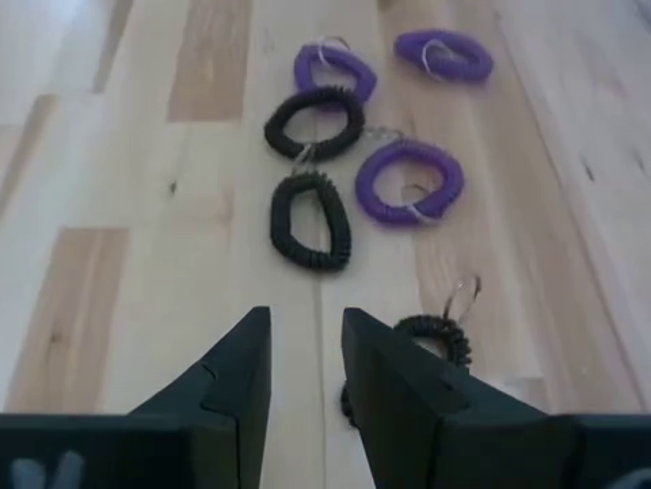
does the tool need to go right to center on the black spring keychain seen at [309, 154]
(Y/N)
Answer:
Y
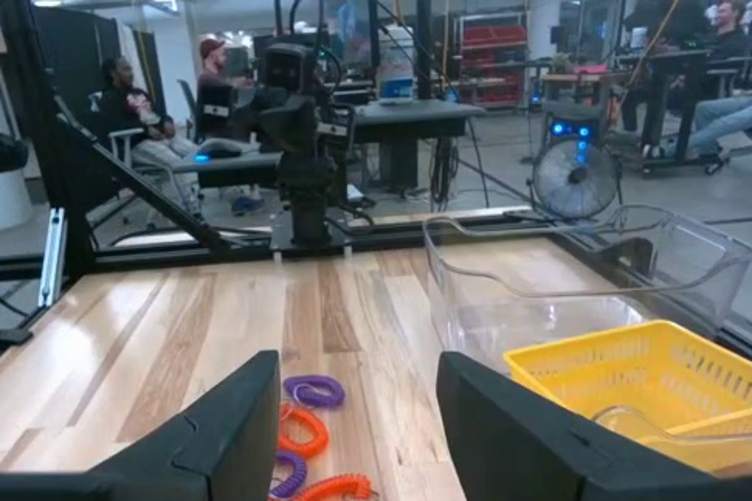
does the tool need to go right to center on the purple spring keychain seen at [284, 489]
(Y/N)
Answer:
N
